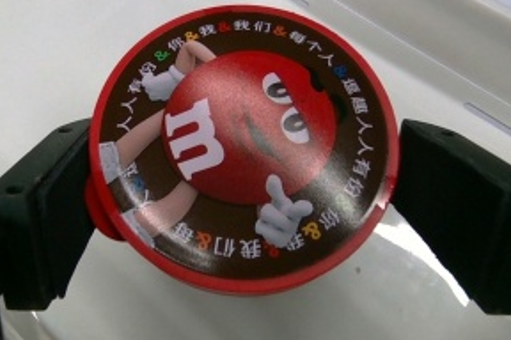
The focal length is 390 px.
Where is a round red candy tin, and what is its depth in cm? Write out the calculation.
Pixel: (243, 149)
Opposite edges: (98, 101), (388, 197)
Size in pixels = √((388 − 98)² + (197 − 101)²) = 305 px
True size ≈ 6.7 cm
Depth = focal length × true size / size in pixels = 390 × 6.7 / 305 = 8.6 cm
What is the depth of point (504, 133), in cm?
15.5
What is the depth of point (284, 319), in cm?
13.1
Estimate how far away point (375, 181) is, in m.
0.082
